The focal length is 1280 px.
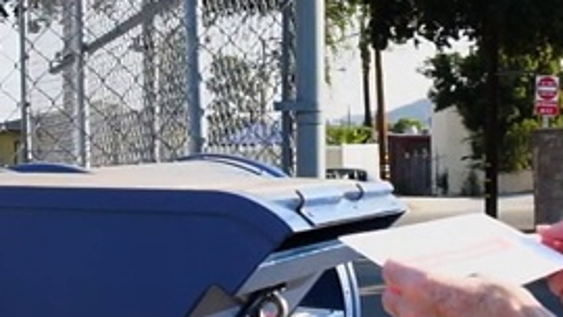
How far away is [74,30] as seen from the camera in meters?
5.89

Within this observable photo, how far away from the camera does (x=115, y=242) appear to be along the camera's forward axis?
1.62 meters

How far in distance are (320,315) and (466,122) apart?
3223 cm

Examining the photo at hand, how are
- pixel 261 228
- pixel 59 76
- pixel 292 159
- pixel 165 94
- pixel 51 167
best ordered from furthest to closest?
pixel 59 76, pixel 165 94, pixel 292 159, pixel 51 167, pixel 261 228

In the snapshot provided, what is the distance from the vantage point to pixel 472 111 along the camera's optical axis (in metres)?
33.5

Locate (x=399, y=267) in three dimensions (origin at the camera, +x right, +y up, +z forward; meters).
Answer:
(0.14, -0.13, 1.51)

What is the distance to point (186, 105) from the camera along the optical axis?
394 centimetres

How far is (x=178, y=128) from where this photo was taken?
4.25m

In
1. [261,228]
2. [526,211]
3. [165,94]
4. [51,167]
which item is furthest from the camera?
[526,211]

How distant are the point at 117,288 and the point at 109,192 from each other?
0.39ft

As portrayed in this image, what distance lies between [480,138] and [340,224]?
32857mm

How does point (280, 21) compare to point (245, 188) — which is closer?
point (245, 188)

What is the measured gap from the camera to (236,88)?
156 inches

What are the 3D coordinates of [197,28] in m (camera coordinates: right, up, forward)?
(-0.24, 0.37, 3.65)

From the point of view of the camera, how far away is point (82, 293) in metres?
1.63

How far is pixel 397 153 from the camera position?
41.1 meters

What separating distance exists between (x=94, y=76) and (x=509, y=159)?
99.4 ft

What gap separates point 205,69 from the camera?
387cm

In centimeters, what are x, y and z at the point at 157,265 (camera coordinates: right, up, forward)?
(-15, -13, 159)

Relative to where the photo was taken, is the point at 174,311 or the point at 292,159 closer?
the point at 174,311

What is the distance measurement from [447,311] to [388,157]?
129 feet

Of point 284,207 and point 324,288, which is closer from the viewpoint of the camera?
point 284,207

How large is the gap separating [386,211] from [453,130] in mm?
37116
